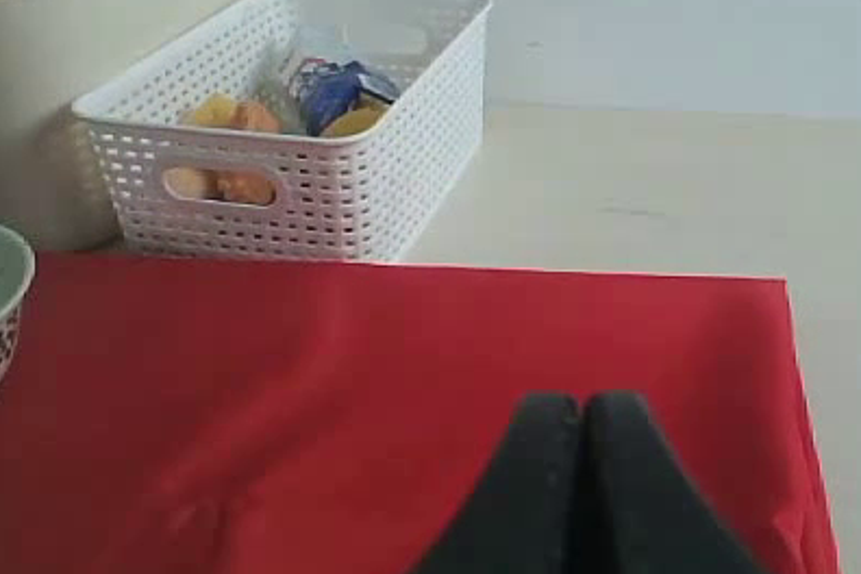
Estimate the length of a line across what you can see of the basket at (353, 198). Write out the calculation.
True span ≈ 21.7 cm
Edge pixels: (74, 109), (480, 130)
Span in pixels = √((480 - 74)² + (130 - 109)²) = 407 px
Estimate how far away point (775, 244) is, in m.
0.550
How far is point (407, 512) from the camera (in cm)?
37.7
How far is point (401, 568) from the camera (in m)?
0.356
